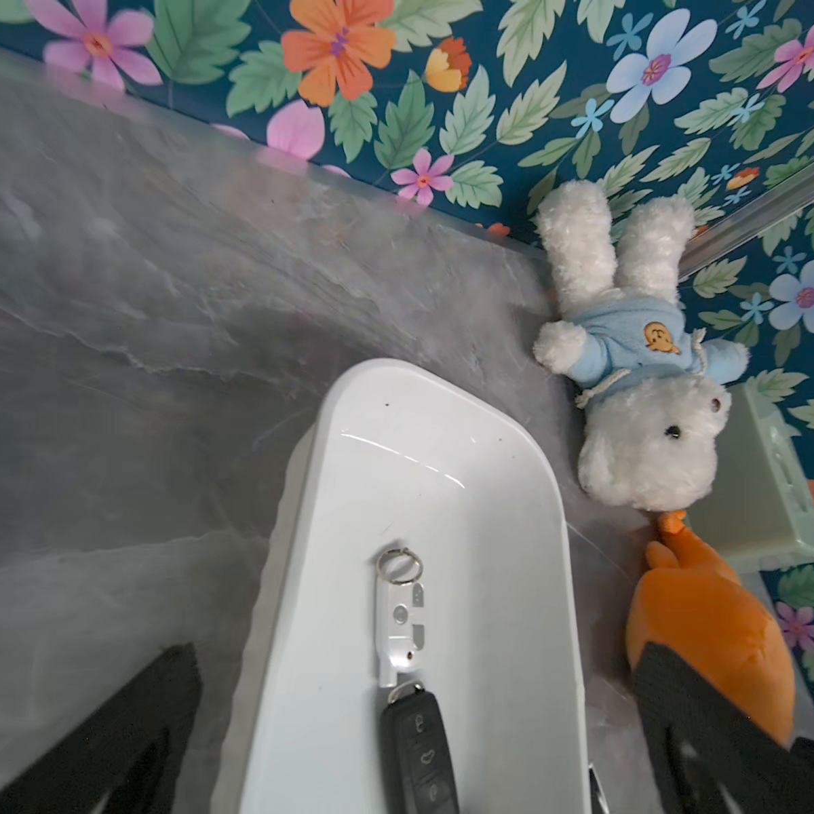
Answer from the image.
The hand-frame displacement from the fingertips to the black car key is 3 millimeters to the left, 140 millimeters down and 49 millimeters forward.
